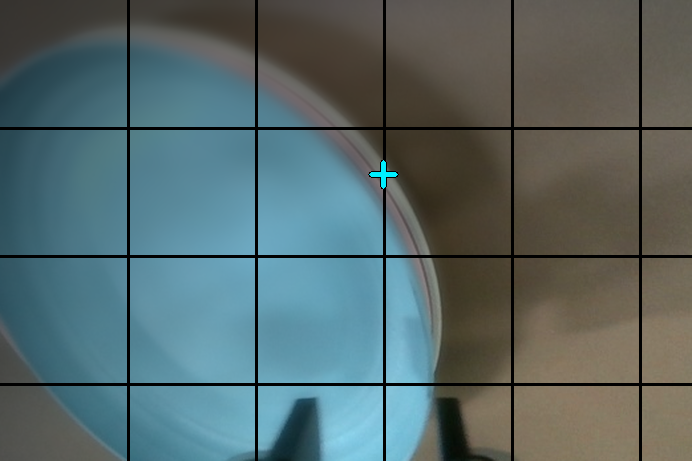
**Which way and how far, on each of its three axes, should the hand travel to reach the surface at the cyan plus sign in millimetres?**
2 mm right, then 79 mm up, then 3 mm forward

